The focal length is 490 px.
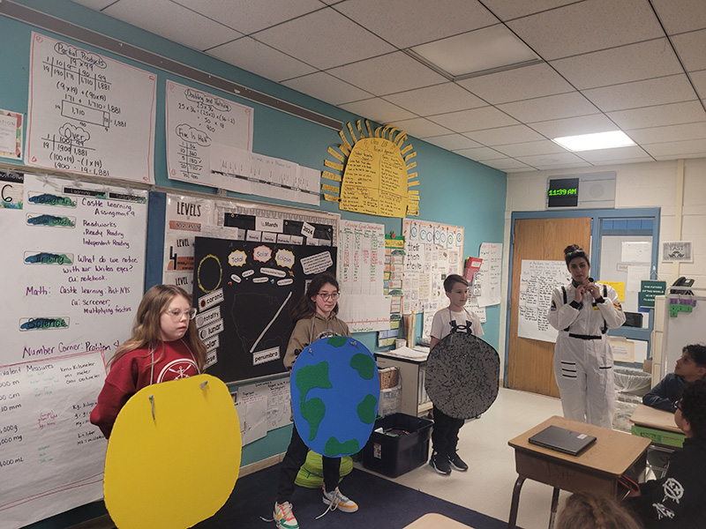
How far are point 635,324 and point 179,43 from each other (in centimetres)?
510

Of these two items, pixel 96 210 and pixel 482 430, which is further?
pixel 482 430

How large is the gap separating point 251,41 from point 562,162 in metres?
4.00

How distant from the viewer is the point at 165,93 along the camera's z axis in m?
2.79

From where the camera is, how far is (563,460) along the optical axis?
2.13 meters

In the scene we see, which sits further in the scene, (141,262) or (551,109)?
(551,109)

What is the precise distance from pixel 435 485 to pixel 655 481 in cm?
164

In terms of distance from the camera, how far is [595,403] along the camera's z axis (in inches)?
138

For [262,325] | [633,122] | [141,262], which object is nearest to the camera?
[141,262]

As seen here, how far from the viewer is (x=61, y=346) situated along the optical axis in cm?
240

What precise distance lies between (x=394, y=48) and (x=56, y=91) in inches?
68.1

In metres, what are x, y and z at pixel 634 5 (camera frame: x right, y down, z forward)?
(1.25, -1.15, 2.19)

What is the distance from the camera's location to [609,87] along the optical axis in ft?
10.5

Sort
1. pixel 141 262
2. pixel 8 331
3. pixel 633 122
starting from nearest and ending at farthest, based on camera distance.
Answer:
pixel 8 331, pixel 141 262, pixel 633 122

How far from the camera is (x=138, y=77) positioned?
8.73 ft

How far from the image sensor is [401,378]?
4109 millimetres

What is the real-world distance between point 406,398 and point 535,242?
118 inches

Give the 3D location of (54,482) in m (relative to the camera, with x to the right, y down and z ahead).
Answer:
(-1.42, 1.04, 2.35)

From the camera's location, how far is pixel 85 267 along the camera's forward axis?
2.48 m

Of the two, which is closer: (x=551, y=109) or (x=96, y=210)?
(x=96, y=210)

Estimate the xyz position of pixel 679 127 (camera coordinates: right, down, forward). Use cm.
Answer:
(264, -111, 399)

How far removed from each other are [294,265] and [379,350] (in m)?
1.39

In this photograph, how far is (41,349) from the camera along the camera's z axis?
2330 millimetres
